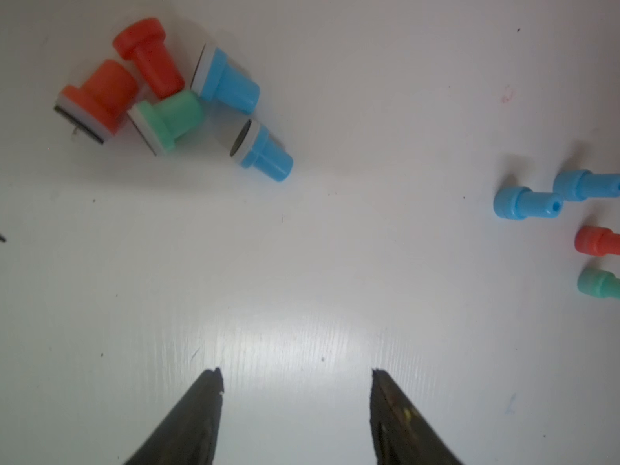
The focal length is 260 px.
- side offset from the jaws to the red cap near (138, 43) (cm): left 7.8
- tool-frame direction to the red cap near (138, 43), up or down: up
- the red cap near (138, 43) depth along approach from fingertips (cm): 9.5
